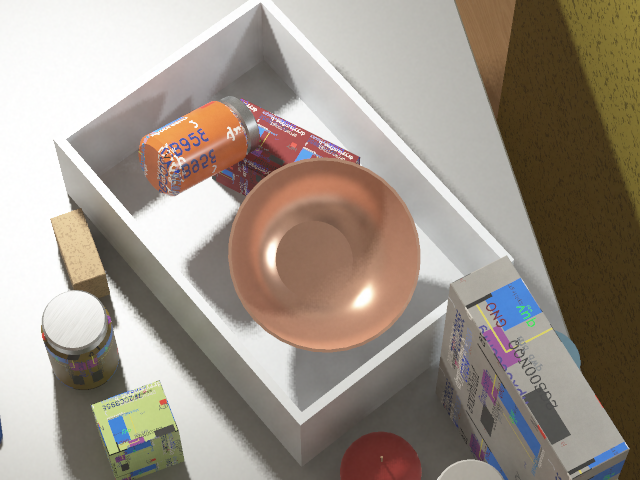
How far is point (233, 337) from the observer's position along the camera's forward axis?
1.969 metres

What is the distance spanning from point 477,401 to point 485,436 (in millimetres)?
49

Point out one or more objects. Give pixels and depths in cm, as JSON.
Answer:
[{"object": "bowl", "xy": [324, 254], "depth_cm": 207.2}, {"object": "jar", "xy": [79, 340], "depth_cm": 198.3}]

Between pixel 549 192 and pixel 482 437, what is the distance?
86.4 cm

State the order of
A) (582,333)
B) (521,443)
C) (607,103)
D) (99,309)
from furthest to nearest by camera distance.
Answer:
(582,333), (607,103), (99,309), (521,443)

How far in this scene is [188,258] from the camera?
6.990ft

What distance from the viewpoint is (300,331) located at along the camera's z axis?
2.037 metres

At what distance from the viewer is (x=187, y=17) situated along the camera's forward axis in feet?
7.380

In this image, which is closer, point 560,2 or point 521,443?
point 521,443

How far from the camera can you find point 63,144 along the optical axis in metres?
2.053

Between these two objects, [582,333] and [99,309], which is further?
[582,333]

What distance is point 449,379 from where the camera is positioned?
1992 mm

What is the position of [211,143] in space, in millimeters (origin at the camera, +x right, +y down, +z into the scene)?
(-104, -92, 2027)

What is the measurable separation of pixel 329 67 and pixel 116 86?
0.256 meters

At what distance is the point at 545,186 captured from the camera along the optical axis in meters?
2.805

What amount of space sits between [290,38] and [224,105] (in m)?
0.112

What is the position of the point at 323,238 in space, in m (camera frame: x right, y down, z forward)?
(0.003, -0.001, 2.074)

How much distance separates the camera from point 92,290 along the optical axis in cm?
209.4
